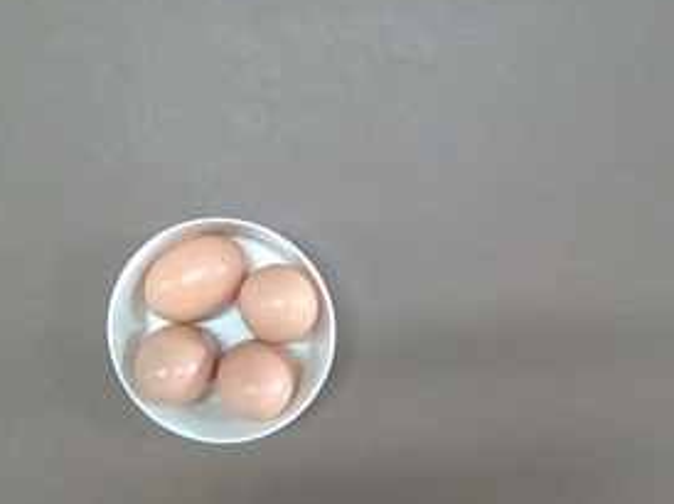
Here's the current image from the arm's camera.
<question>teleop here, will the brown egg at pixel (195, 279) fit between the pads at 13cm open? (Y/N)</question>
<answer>Y</answer>
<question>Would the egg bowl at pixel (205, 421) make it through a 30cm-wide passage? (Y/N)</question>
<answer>Y</answer>
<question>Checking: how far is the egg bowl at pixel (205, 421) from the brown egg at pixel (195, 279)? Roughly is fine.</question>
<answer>8cm</answer>
